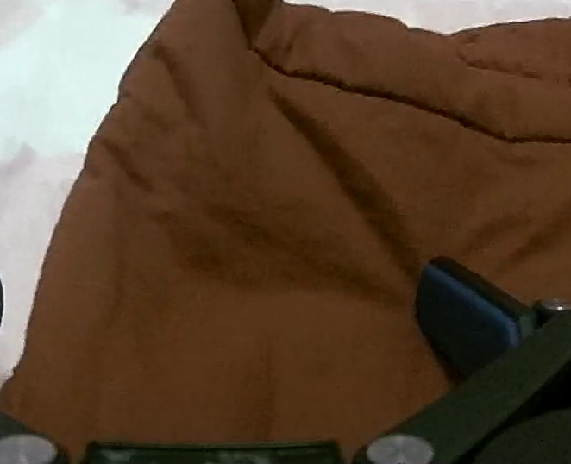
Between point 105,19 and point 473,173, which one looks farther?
point 105,19

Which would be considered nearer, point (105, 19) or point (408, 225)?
point (408, 225)

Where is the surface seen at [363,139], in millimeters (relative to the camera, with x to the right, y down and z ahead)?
(20, -23, 165)

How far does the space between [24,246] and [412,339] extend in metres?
0.12

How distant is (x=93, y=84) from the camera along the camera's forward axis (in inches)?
9.93

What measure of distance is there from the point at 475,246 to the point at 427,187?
0.76 inches

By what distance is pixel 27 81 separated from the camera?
0.820 feet

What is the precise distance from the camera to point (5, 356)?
16.3 cm

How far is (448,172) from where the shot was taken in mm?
163

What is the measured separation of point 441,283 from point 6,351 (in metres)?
0.11

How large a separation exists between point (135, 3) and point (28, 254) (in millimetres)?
163

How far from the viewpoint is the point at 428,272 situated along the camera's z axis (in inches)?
5.45

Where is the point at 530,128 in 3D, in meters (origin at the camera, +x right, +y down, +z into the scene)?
(0.069, -0.026, 0.170)

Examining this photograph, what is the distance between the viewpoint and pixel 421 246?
6.05 inches

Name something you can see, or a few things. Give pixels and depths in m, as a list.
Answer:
- large brown garment (415,171): 0.162 m

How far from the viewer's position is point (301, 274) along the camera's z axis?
154mm

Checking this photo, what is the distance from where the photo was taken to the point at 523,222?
0.516 feet
